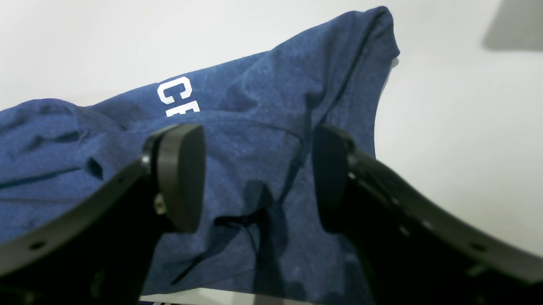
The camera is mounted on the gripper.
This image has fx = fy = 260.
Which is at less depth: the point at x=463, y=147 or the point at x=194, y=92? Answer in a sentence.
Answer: Between the point at x=463, y=147 and the point at x=194, y=92, the lens is nearest to the point at x=463, y=147.
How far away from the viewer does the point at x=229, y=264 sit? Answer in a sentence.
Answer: The point at x=229, y=264 appears at a camera distance of 0.210 meters.
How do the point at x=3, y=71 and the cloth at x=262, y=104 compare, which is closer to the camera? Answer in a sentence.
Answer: Measured from the camera, the closer of the point at x=3, y=71 and the cloth at x=262, y=104 is the cloth at x=262, y=104.
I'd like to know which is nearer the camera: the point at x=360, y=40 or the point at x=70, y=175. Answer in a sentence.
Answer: Comparing how far the point at x=360, y=40 and the point at x=70, y=175 are from the camera, the nearer is the point at x=360, y=40.
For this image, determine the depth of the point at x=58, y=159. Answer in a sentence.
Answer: Seen from the camera, the point at x=58, y=159 lies at a depth of 0.269 meters.
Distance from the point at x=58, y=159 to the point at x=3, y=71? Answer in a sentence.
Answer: The real-world distance between the point at x=3, y=71 and the point at x=58, y=159 is approximately 0.156 meters.
